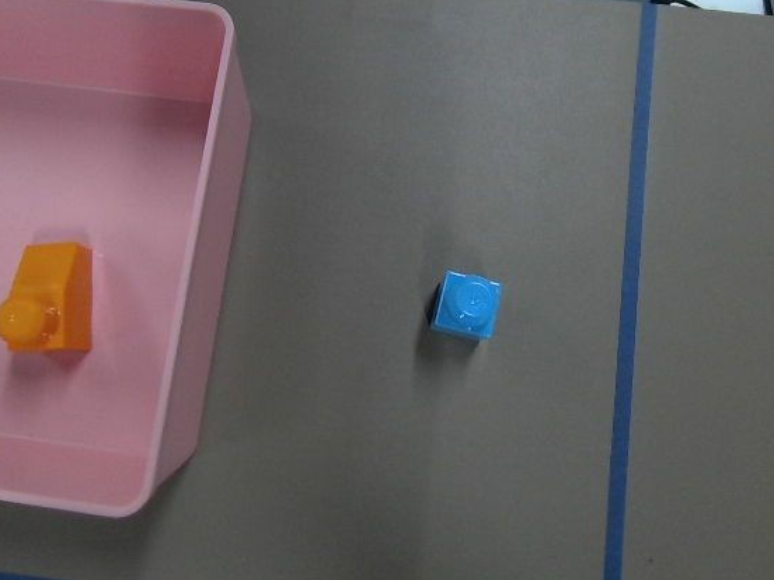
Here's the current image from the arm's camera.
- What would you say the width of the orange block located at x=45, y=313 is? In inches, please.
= 1.9
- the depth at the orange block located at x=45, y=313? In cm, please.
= 34.2
